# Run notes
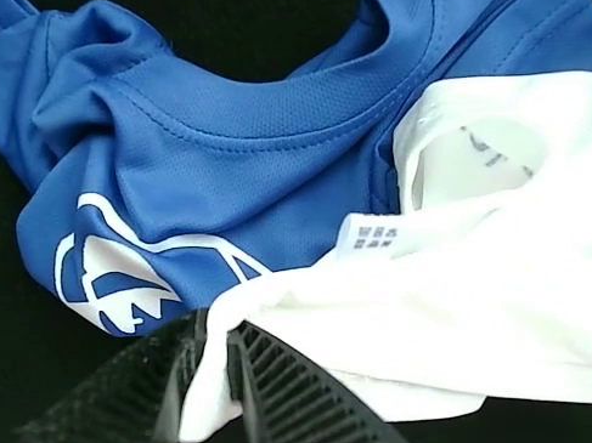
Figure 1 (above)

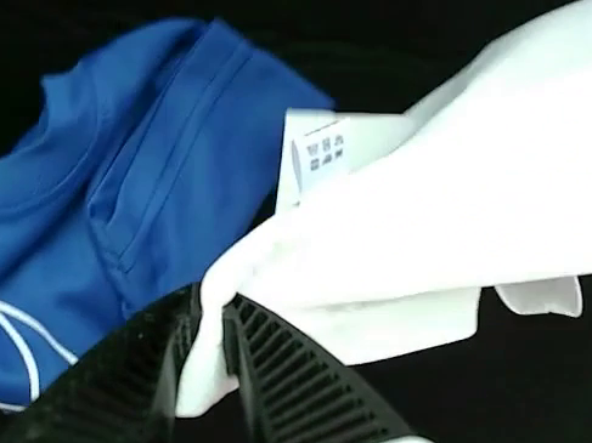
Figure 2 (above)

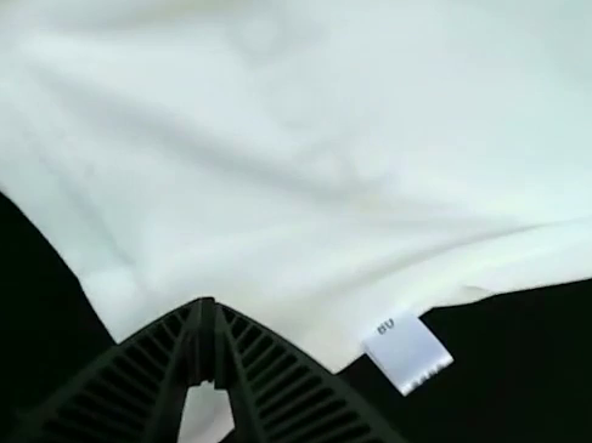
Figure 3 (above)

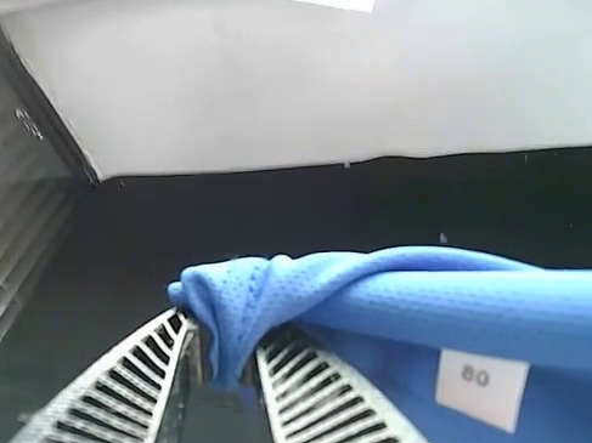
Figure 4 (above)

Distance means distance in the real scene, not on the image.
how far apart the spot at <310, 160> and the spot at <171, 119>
6.7 inches.

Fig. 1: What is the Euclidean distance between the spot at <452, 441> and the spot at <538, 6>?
6.8 inches.

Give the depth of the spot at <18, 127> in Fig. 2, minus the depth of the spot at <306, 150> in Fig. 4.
-16.6 inches.

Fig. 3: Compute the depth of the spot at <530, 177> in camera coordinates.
7.5 inches.

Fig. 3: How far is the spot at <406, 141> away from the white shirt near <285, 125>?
1.6 inches.

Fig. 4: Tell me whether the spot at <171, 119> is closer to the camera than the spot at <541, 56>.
No.

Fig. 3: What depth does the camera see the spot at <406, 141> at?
7.1 inches.

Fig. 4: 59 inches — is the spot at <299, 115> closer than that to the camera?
Yes.

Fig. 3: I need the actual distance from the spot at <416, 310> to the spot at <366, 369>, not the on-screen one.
1.2 inches.

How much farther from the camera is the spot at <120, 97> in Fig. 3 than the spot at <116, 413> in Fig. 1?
2.8 inches.

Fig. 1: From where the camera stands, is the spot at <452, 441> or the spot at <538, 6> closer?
The spot at <538, 6>.

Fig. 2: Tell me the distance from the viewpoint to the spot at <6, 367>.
8.6 inches.

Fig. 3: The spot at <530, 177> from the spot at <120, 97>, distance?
5.3 inches.

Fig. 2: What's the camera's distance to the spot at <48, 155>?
8.0 inches.

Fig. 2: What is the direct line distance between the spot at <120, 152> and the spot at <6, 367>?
3.9 inches.

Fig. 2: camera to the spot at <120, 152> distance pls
8.4 inches.

